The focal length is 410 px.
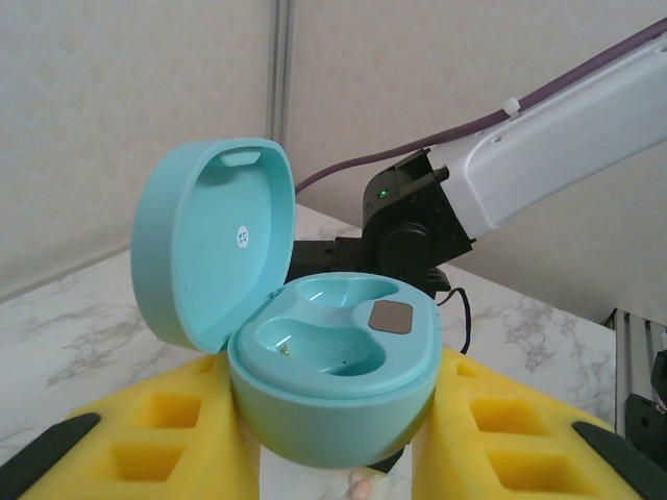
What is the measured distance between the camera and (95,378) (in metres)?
0.444

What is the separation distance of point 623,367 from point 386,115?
22.23 inches

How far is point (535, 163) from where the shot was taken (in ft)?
0.823

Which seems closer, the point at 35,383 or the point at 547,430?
the point at 547,430

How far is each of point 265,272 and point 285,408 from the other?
53 millimetres

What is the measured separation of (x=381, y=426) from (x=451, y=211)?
216 millimetres

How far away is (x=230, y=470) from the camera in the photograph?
65 millimetres

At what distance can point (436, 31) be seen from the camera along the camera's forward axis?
679 mm

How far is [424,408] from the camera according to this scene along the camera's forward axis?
0.070 m

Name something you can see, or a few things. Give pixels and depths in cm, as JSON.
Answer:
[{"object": "teal charging case", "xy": [334, 354], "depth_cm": 8.0}, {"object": "small pink bud", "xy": [360, 481], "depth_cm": 37.5}]

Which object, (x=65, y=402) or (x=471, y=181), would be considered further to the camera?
(x=65, y=402)

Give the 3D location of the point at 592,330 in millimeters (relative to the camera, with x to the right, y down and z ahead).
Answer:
(407, 126, 629)

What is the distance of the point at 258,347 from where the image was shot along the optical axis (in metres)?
0.074

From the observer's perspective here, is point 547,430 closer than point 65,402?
Yes

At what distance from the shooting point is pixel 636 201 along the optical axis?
24.35 inches

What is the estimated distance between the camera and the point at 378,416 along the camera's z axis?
0.207 feet

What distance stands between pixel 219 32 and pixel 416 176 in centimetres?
58.5

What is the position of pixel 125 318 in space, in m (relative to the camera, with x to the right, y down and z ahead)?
(-0.267, 0.089, 0.530)
